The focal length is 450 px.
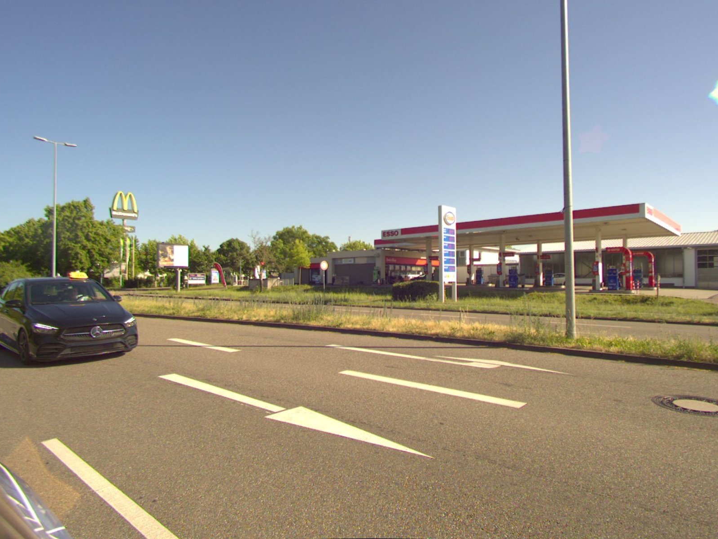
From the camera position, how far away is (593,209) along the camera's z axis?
31199 mm

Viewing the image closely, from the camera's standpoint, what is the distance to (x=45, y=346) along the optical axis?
801 cm

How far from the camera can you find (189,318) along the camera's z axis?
15889 mm

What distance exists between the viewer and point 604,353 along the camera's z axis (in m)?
7.57

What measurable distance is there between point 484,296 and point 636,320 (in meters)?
15.3

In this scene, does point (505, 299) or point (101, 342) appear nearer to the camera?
point (101, 342)

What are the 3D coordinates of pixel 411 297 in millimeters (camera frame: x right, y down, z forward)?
(3705, 1887, 31461)

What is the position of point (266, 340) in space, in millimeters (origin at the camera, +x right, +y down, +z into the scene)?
(-2163, 1632, 10636)

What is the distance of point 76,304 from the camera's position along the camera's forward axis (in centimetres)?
906

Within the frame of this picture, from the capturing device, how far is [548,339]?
8.75 m

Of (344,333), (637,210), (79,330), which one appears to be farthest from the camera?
(637,210)

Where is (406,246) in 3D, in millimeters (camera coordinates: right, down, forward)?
(5490, -2504, 50892)

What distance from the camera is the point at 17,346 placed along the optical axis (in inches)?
381

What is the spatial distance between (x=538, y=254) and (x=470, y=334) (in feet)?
170

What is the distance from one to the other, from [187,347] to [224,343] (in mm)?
883

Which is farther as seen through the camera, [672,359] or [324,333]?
[324,333]

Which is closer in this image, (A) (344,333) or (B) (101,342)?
(B) (101,342)

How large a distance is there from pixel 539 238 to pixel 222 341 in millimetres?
39726

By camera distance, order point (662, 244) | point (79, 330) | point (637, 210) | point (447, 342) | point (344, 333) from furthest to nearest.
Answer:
point (662, 244)
point (637, 210)
point (344, 333)
point (447, 342)
point (79, 330)

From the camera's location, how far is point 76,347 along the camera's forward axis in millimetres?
8248

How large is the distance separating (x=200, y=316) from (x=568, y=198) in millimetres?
12229

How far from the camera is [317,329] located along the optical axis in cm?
1217

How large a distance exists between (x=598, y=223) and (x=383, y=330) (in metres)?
28.2
